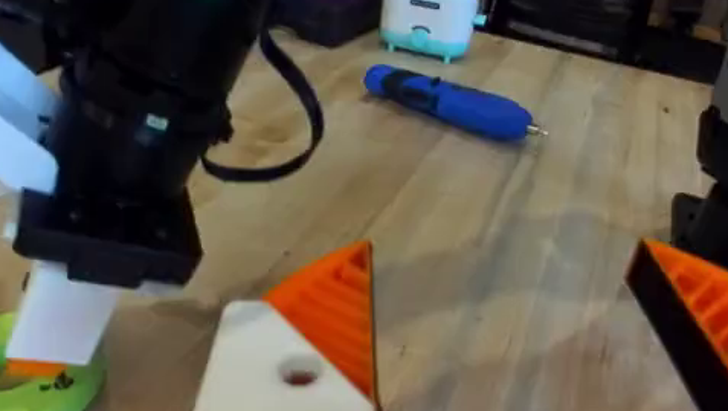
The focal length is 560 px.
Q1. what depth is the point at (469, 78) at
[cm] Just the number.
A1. 77.4

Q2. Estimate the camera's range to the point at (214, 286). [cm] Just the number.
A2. 39.8

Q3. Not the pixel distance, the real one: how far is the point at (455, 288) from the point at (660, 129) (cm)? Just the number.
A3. 43.5

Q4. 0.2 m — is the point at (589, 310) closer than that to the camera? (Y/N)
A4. N.

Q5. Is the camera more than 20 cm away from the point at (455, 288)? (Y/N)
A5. Y.

